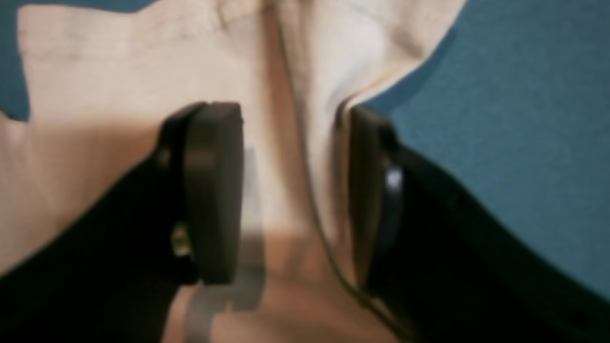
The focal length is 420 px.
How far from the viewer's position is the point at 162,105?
0.156 m

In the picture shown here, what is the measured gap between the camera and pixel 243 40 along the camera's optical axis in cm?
14.1

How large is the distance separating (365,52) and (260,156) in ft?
0.136

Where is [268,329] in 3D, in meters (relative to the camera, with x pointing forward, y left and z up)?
(0.136, 0.012, -0.050)

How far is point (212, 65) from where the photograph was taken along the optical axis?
148 millimetres

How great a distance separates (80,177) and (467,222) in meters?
0.153

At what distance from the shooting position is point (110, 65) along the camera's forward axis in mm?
162

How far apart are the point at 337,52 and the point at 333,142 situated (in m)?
0.023

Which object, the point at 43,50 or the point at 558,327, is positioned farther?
the point at 43,50

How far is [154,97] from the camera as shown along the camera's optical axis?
0.518 feet

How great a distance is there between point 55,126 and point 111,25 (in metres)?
0.047

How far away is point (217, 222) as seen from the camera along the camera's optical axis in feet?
0.294

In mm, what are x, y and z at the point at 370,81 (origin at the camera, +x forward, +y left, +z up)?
(111, -17, 24)

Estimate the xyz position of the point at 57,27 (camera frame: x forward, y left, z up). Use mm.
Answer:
(164, 99, 58)

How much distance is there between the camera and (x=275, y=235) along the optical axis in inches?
4.74

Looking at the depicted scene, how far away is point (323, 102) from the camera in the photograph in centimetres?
11.0

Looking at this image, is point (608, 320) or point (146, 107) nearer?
point (608, 320)

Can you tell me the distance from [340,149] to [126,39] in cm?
10.2

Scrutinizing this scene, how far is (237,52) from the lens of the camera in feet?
0.468
